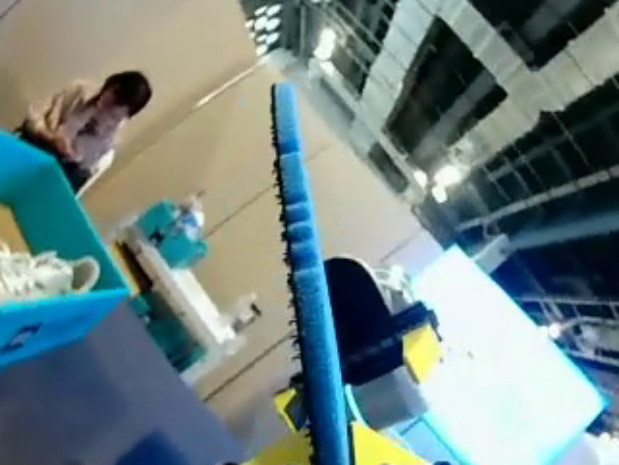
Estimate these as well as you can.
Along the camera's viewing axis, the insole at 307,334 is 0.09 m out.
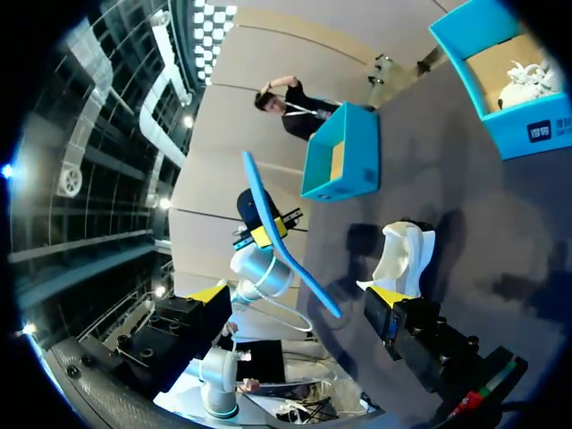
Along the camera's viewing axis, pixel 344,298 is 0.63 m out.
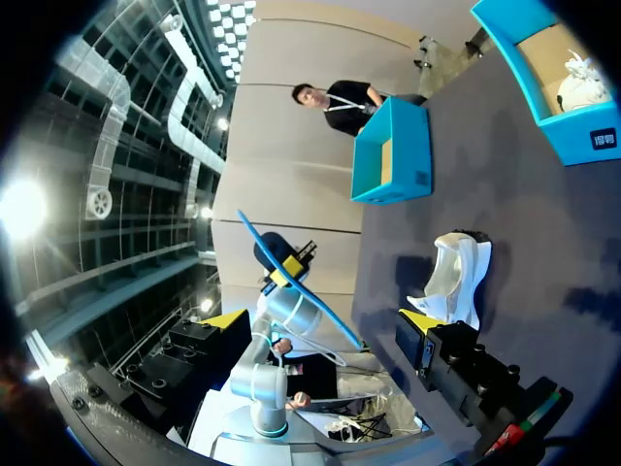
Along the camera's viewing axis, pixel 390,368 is 0.62 m out.
